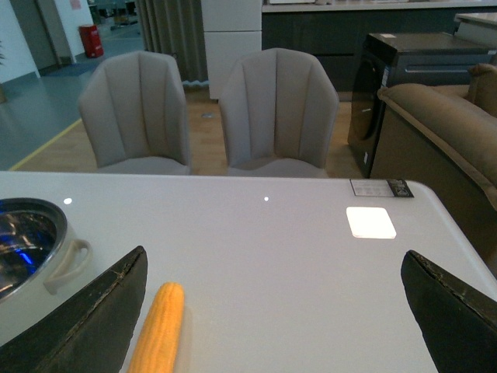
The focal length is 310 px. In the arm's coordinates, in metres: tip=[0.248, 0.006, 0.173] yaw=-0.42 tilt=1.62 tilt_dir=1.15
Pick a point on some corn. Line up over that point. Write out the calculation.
Corn: at (159, 331)
Going straight down, the gripper lands: below the picture
Gap right in the picture ~ -0.128 m
Gap up in the picture ~ 0.183 m
Picture right, in the arm's axes = (cos(yaw), sin(yaw)) = (cos(-0.42), sin(-0.42)) = (0.913, -0.408)
Picture up, in the arm's axes = (-sin(yaw), cos(yaw)) = (0.408, 0.913)
Move = gap right * picture right + gap up * picture up = -0.128 * (0.913, -0.408) + 0.183 * (0.408, 0.913) = (-0.042, 0.219) m
Goal = tip + move = (0.248, 0.006) + (-0.042, 0.219) = (0.206, 0.225) m
Length of the move = sqrt((-0.042)**2 + 0.219**2) = 0.223 m
Already lined up (within 0.02 m)? 0.223 >= 0.02, so no
